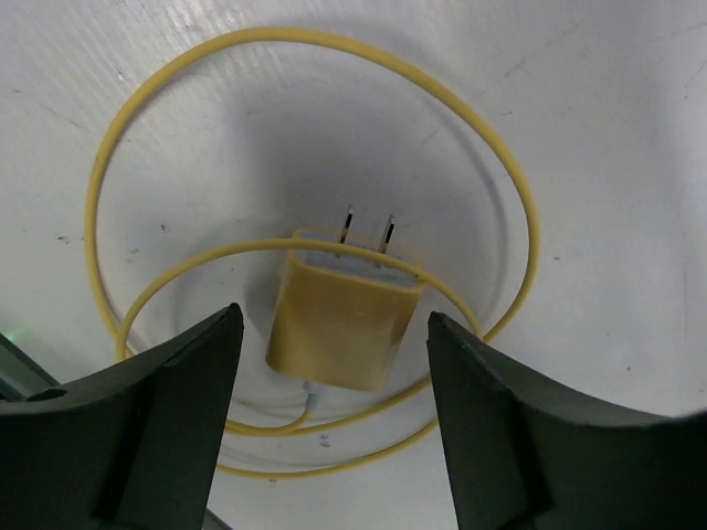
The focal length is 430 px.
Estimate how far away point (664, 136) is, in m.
0.127
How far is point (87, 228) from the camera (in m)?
0.144
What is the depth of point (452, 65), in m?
0.118
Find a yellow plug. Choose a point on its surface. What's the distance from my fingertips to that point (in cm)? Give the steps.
Where the fingertips would meet: at (334, 319), depth ≈ 14.9 cm
Yellow plug: at (345, 309), depth ≈ 12.8 cm
Ahead = object depth - fingertip depth = 12.8 - 14.9 = -2.1 cm
Right of the fingertips ≈ 0.4 cm
Down from the fingertips ≈ -0.5 cm
Straight-line distance = √(ahead² + right² + down²) = √((-2.1)² + 0.4² + (-0.5)²) = 2.2 cm
